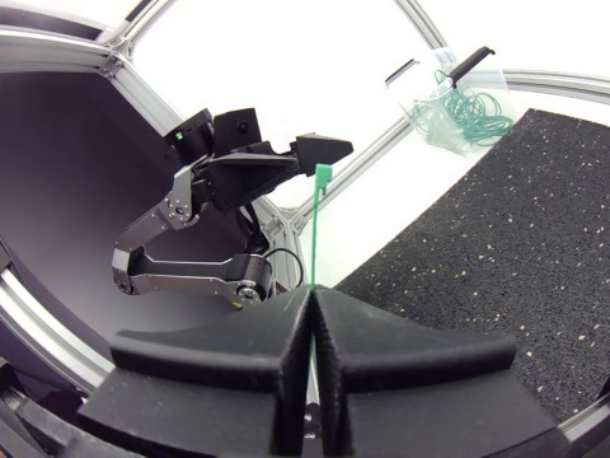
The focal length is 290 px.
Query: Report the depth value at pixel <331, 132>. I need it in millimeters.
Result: Roughly 781 mm from the viewpoint.
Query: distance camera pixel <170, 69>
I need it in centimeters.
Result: That's 64.9 cm.
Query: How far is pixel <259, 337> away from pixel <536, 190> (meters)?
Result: I'd say 0.430 m.
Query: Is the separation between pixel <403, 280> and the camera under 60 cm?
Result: Yes
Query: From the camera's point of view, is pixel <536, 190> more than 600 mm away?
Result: No
